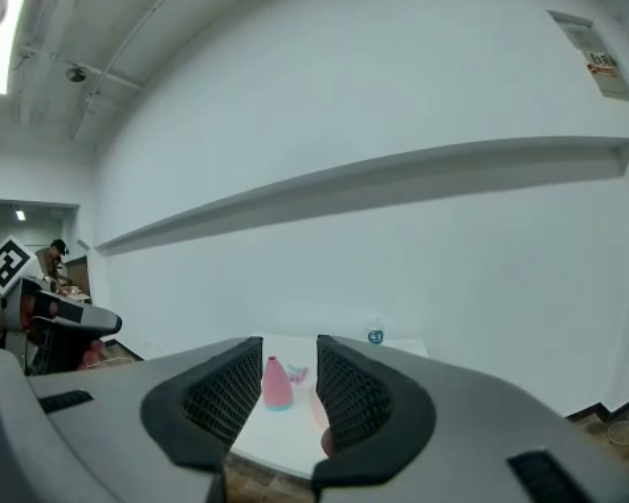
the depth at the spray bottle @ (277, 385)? Approx. 470 millimetres.
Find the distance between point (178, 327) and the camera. Approx. 1332 millimetres.
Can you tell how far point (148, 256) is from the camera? Approx. 1444 millimetres.
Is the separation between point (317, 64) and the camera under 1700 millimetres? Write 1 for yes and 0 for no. 1
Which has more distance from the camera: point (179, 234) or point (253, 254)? Point (179, 234).
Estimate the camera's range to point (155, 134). Approx. 1143 millimetres.
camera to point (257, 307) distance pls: Approx. 1052 millimetres.
